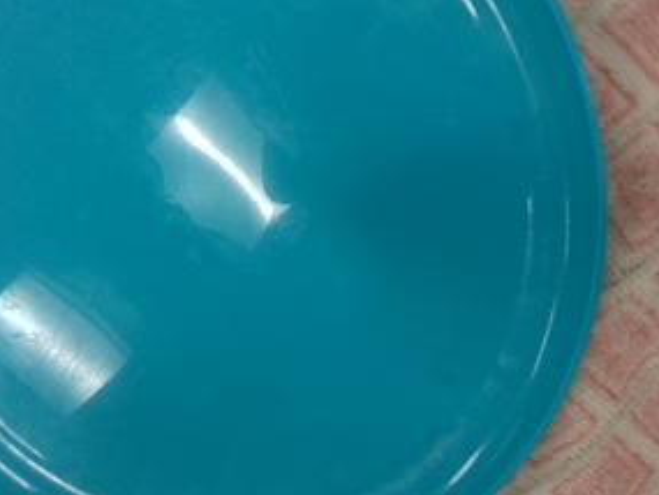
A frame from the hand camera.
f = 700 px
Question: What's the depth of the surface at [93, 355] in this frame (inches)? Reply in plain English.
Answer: The surface at [93, 355] sits about 6.5 in away.

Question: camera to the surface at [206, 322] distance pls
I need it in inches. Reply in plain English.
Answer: Depth: 6.2 in.

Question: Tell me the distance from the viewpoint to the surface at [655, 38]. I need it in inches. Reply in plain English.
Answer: 4.9 in or so.

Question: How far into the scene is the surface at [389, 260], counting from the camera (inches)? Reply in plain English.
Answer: 5.7 in from the camera.

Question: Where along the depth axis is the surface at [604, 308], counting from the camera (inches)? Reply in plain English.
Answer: The camera is 5.3 in from the surface at [604, 308].

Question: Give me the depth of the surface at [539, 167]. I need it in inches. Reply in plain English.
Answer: It's about 5.2 in away.

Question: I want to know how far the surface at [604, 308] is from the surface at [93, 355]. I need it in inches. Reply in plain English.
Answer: 4.4 in or so.

